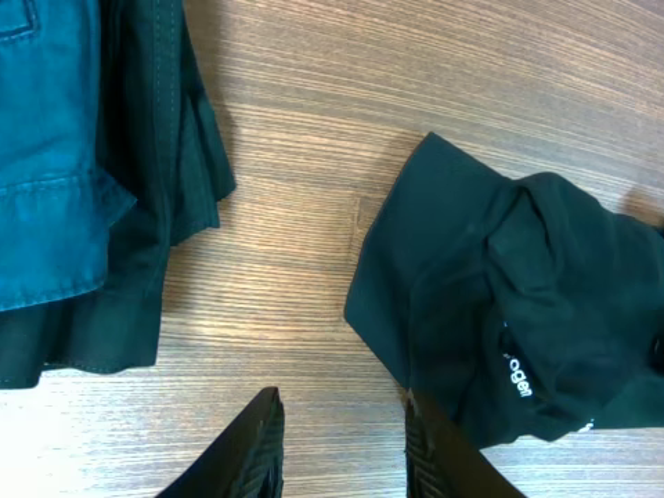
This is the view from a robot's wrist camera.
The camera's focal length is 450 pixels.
I need to point straight at the blue garment at (13, 201). How much left/right, how much up/down? Report lengths in centimetres. left 11.2 centimeters, then up 2.1 centimeters
how far forward must the claw go to be level with the dark garment at (520, 289)
Report lengths in centimetres. 18.7 centimeters
How far in front of the tool tip does the blue garment at (13, 201) sit along the gripper's axis, ignoring sideways offset? Report lengths in centimetres. 7.0 centimeters
What's the left-right separation from the fingertips to the dark garment at (520, 289)? Report lengths in centimetres. right 11.5 centimeters
